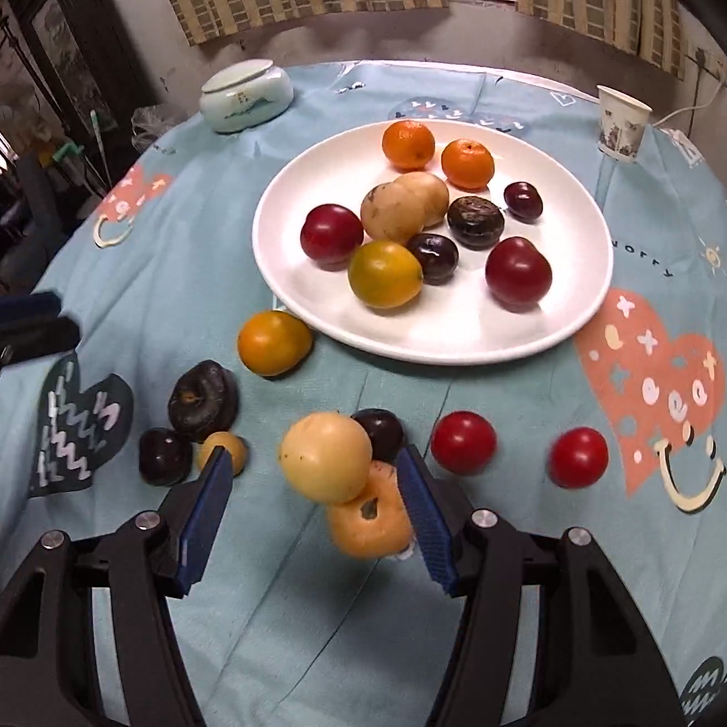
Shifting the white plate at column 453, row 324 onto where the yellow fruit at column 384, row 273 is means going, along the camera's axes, 0.04m to the left, 0.02m up and 0.01m back.
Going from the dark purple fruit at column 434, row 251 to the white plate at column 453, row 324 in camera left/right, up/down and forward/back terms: 0.01m to the right, 0.04m down and 0.00m forward.
